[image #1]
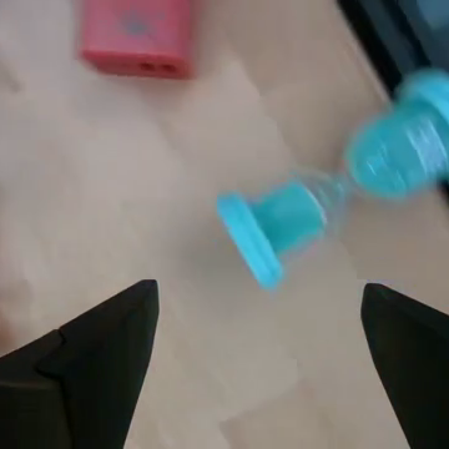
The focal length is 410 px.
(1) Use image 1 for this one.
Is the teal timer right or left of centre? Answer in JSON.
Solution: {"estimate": "right"}
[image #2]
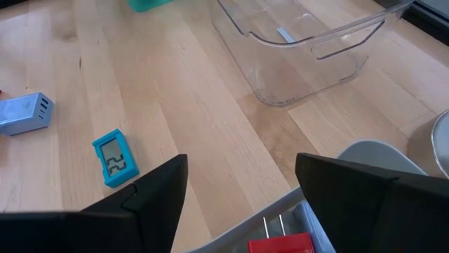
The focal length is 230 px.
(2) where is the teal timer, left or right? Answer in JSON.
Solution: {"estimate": "left"}
